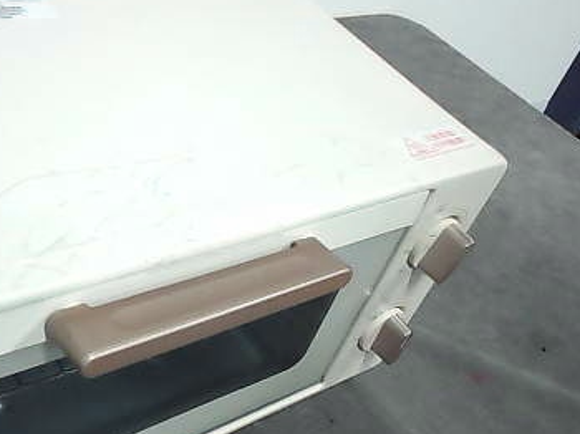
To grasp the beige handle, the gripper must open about 2.5 centimetres.
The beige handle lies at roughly 26.8 centimetres from the camera.
